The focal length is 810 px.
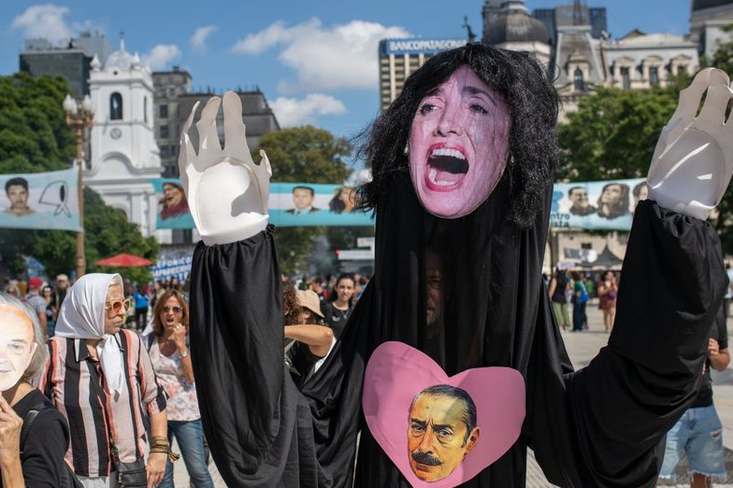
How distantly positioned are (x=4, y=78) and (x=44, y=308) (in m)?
31.2

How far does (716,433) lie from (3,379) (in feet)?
15.1

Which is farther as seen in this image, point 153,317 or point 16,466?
point 153,317

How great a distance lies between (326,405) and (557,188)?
66.0ft

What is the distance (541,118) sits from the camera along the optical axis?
2370mm

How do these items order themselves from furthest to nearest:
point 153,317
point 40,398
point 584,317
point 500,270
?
point 584,317
point 153,317
point 40,398
point 500,270

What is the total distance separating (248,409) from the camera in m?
2.10

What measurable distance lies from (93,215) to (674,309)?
169 feet

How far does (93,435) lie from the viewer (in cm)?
395

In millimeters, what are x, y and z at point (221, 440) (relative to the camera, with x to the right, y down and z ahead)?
(-374, 506, 2075)

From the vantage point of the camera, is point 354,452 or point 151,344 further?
point 151,344

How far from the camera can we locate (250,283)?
2050 millimetres

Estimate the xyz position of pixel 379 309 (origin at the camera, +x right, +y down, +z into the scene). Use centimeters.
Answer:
(4, 20, 250)

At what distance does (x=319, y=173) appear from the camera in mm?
51713

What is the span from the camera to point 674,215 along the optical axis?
1.95 meters

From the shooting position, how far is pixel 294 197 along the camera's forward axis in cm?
2094

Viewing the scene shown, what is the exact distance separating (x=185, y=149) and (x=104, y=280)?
230 centimetres

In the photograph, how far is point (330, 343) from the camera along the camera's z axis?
4.72 meters

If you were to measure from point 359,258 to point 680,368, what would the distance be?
40.2m

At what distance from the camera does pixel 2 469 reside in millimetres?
2530

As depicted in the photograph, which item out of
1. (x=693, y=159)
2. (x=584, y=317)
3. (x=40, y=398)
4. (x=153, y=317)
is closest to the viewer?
(x=693, y=159)

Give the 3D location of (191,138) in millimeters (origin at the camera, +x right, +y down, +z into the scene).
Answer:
(-467, -280, 2153)
